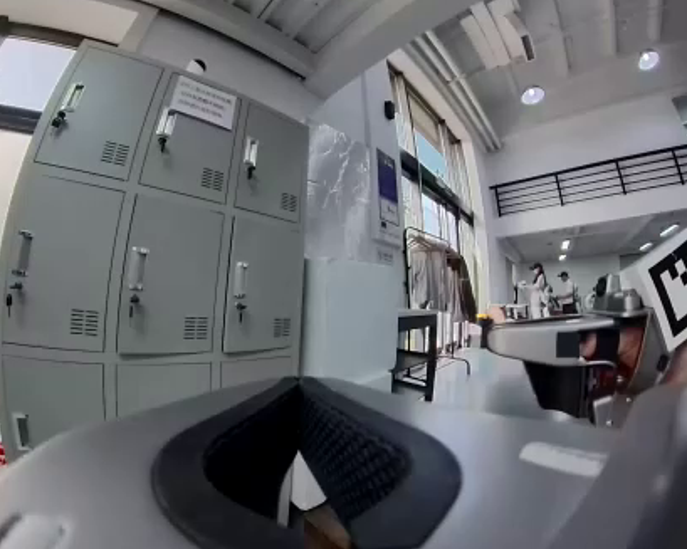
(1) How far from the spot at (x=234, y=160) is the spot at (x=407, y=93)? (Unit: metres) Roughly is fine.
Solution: Roughly 4.57 metres
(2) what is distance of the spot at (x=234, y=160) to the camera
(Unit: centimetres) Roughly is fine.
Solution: Roughly 73 centimetres
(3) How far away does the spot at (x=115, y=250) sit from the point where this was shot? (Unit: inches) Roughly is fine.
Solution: Roughly 19 inches
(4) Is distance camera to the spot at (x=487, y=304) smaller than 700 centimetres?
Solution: Yes
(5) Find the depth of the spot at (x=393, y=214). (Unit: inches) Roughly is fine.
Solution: Roughly 92 inches
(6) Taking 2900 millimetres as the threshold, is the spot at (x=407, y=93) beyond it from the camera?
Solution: Yes
